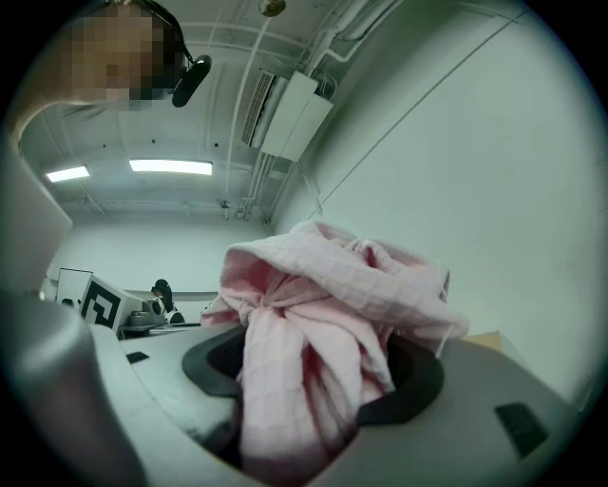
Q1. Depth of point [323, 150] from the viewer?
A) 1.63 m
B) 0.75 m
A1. A)

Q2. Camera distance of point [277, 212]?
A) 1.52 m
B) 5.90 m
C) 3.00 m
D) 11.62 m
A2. C)

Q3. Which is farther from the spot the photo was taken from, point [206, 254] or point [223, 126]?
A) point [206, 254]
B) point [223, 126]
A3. A)

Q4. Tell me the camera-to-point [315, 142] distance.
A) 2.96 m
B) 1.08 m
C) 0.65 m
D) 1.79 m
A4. D)

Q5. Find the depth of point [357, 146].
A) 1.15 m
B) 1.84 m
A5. A)

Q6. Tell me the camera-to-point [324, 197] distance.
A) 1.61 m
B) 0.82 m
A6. A)

